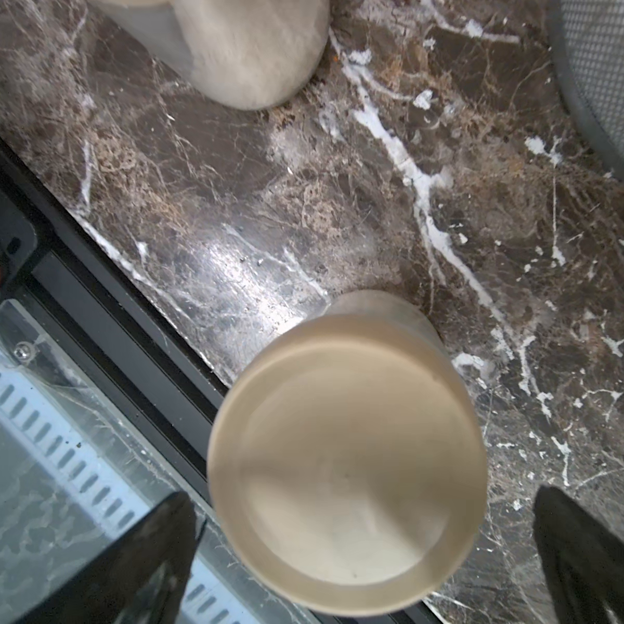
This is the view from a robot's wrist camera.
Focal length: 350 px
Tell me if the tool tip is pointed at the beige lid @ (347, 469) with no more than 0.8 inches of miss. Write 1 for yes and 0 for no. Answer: 1
